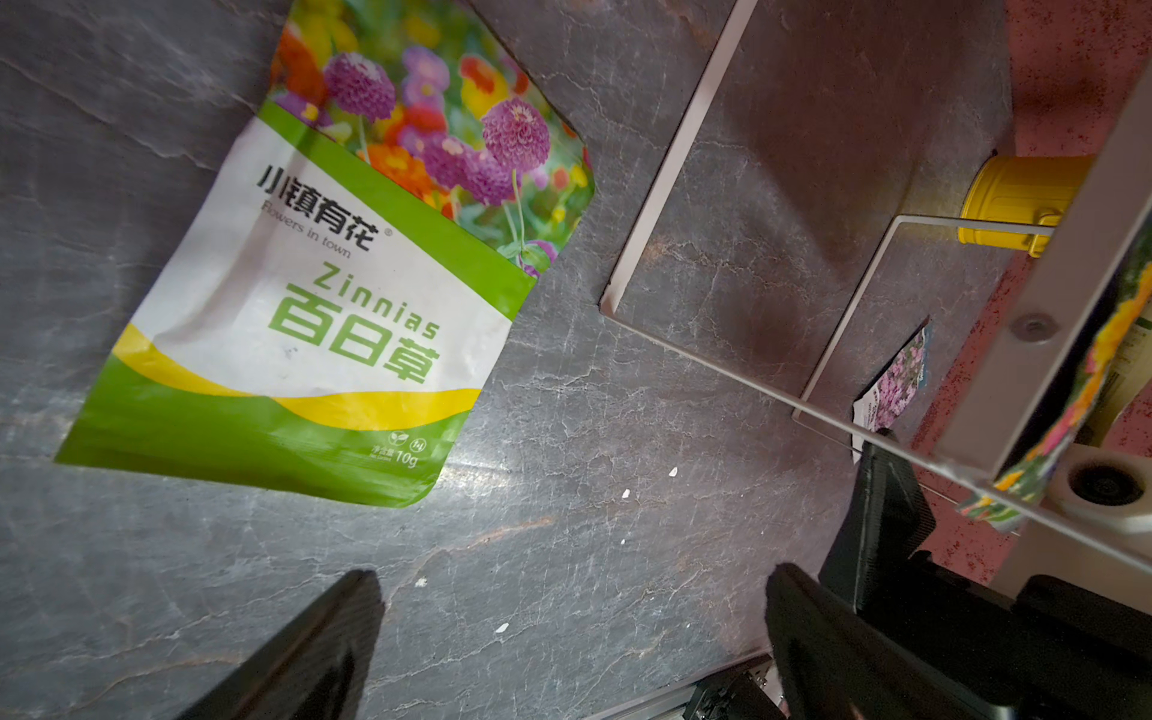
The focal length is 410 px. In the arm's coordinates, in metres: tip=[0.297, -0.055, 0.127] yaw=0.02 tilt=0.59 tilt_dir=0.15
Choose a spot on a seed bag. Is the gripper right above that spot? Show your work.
Seed bag: at (306, 353)
Going straight down, the gripper lands at: (437, 394)
Offset right in the picture ≈ -0.042 m
Offset up in the picture ≈ 0.028 m
Picture right, in the arm's axes = (cos(yaw), sin(yaw)) = (cos(0.02), sin(0.02)) = (1.000, 0.020)
Picture up, in the arm's axes = (-sin(yaw), cos(yaw)) = (-0.020, 1.000)
Move = offset right × picture right + offset up × picture up = -0.042 × (1.000, 0.020) + 0.028 × (-0.020, 1.000) = (-0.043, 0.027) m
New position = tip + move = (0.297, -0.055) + (-0.043, 0.027) = (0.254, -0.028) m
Distance to move = √((-0.043)² + 0.027²) = 0.051 m
Lined up (within 0.02 m)? 0.051 ≥ 0.02, so no
